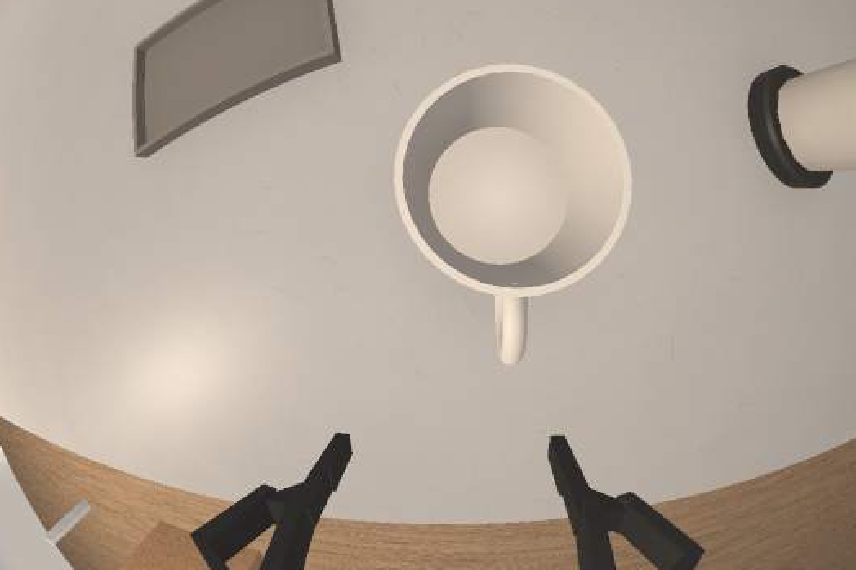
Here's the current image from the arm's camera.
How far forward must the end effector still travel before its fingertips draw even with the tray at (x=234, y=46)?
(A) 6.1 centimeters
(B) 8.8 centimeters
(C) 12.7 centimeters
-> A
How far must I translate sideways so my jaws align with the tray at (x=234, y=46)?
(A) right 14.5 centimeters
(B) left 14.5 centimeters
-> B
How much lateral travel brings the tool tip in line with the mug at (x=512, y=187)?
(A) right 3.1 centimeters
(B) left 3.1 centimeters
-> A
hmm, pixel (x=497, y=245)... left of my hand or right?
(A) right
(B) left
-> A
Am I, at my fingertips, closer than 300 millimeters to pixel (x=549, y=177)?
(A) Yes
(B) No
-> A
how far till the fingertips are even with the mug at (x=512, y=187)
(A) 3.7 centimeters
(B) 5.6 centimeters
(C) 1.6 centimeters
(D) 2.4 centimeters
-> B
